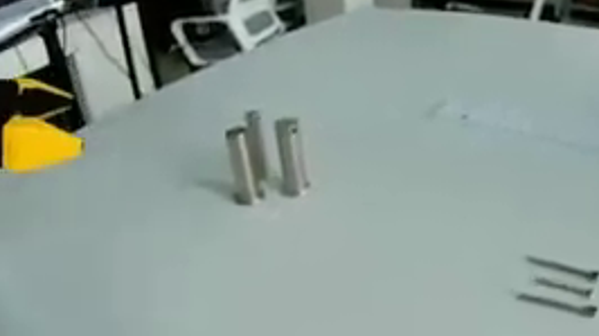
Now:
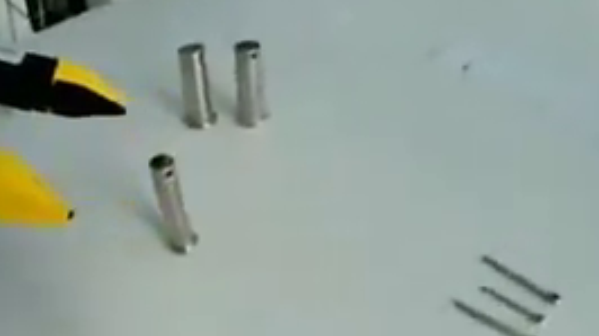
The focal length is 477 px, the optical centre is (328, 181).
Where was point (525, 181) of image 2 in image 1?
[543, 195]
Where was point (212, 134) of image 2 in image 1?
[263, 207]
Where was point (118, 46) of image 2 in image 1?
[148, 147]
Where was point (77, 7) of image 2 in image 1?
[77, 122]
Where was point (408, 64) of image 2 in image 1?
[415, 122]
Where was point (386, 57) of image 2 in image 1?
[393, 120]
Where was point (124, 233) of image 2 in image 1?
[210, 298]
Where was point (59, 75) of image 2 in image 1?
moved
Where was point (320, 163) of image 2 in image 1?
[368, 213]
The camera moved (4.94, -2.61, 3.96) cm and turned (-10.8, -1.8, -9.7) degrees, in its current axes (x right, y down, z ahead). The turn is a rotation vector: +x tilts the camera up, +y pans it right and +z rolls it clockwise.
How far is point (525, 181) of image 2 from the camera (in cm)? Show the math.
In image 1: (543, 195)
Lens distortion: too large to triangulate
Estimated depth ≈ 31.8 cm
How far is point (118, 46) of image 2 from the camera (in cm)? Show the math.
In image 1: (148, 147)
Lens distortion: too large to triangulate
Estimated depth ≈ 48.0 cm
